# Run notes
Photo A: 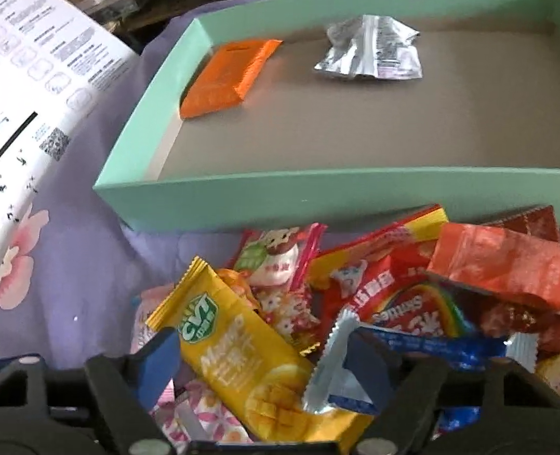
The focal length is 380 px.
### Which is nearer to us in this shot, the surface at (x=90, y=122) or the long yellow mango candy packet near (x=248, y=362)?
The long yellow mango candy packet near (x=248, y=362).

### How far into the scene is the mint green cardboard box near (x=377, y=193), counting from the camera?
0.200 m.

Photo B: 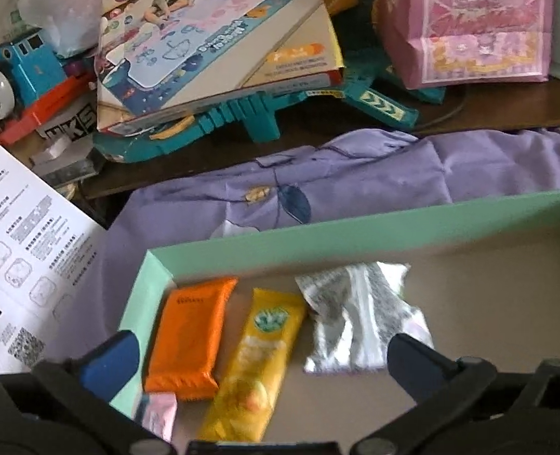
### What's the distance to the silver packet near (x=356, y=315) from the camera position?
0.258 m.

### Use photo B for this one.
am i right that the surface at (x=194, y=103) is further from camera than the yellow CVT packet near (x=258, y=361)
Yes.

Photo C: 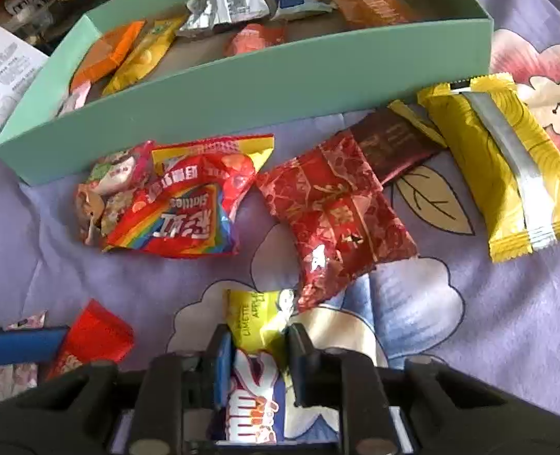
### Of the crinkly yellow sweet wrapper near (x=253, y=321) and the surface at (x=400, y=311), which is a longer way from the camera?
The surface at (x=400, y=311).

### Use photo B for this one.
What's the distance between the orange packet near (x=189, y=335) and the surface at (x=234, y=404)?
0.073 m.

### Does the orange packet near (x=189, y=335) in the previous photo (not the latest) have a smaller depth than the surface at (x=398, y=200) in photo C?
No.

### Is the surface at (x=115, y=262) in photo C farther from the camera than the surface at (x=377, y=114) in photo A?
No.

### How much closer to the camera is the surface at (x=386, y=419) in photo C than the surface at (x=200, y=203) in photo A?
0.175 m.

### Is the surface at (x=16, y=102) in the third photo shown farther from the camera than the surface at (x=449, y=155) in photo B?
Yes.

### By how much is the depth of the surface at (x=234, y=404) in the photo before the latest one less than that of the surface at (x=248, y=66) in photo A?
0.078 m.

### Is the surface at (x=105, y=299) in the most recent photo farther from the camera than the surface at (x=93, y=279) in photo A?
No.

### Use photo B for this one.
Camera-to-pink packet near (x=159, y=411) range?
0.266 m.

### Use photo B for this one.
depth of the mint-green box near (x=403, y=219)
0.276 m.

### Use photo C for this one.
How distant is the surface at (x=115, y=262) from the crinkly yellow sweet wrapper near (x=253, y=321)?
0.126 m.

